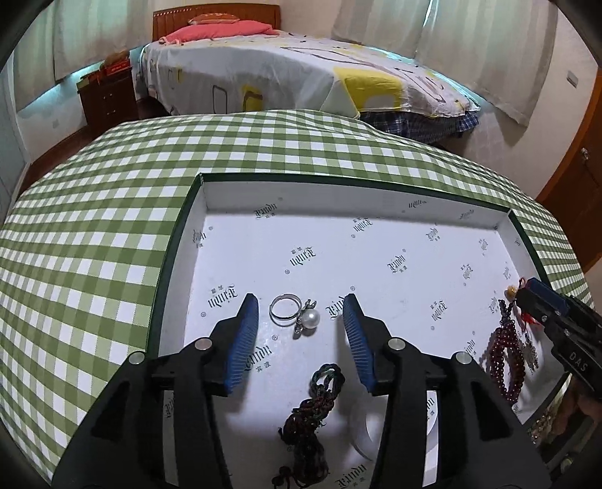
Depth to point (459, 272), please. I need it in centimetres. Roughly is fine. 17
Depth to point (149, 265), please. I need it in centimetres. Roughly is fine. 14
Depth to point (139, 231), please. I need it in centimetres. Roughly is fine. 15
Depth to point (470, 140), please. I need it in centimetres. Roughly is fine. 119
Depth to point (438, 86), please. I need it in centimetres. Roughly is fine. 82
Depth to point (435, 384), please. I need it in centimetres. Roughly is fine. 6
